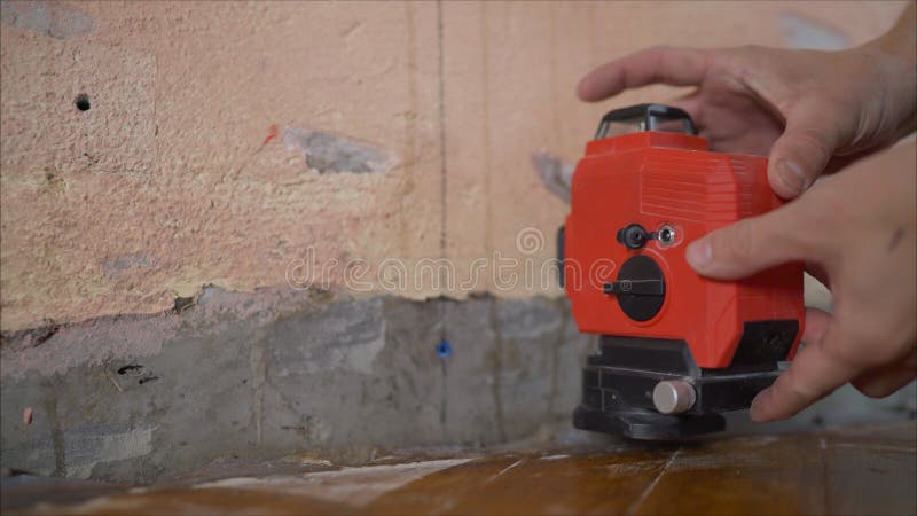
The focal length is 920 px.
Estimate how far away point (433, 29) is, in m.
0.556
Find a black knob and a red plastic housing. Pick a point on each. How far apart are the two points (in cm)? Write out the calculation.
Black knob: pixel (639, 288), depth ≈ 45.1 cm
Red plastic housing: pixel (692, 215), depth ≈ 43.5 cm
Gap in the image plane ≈ 4.2 cm
Depth gap = 45.1 - 43.5 = 1.6 cm
Distance = √(gap in the image plane² + depth gap²) = √(4.2² + 1.6²) = 4.5 cm
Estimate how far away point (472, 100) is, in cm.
57.4
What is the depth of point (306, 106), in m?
0.503
